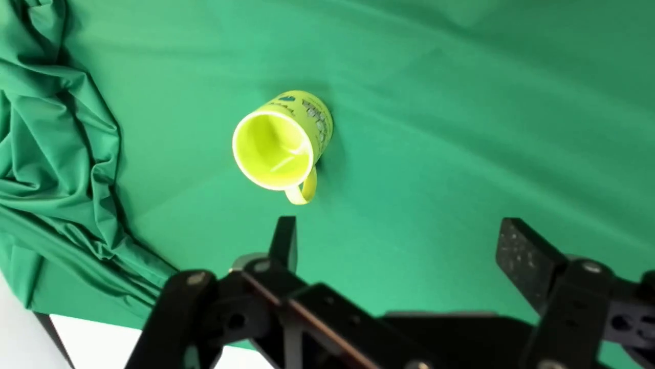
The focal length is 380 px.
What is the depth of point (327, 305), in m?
0.090
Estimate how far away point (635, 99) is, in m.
0.367
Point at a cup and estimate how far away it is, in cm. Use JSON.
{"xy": [283, 134], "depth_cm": 46.5}
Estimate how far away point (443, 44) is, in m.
0.385
